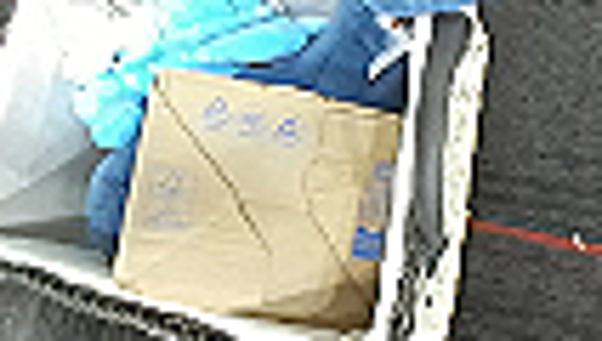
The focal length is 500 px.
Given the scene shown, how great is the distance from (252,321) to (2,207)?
27.9cm

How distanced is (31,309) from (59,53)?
1.000 ft

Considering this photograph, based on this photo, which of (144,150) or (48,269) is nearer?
(144,150)

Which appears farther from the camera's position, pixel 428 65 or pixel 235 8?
pixel 235 8

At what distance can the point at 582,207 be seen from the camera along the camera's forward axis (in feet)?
1.245

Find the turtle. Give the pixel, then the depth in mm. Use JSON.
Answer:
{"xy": [173, 48], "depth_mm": 375}

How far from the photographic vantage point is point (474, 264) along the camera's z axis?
1.321 feet

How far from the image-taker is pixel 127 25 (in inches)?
16.10

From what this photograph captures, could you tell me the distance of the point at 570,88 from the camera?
15.71 inches

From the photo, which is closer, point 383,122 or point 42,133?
point 383,122

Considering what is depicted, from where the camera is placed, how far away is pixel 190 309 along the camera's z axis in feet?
0.974

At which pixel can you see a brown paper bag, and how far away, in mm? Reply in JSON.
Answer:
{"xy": [252, 196], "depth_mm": 293}

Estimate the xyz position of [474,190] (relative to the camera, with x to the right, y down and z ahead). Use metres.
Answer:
(0.145, 0.016, 0.413)

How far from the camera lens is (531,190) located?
397 millimetres

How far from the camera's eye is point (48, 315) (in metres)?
0.569

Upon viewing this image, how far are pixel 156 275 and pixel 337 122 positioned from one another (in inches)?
5.42

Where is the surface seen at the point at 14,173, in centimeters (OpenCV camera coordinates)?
(-25.4, 0.2, 44.3)

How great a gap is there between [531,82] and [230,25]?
25.5 cm

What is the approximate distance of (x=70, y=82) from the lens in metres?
0.471
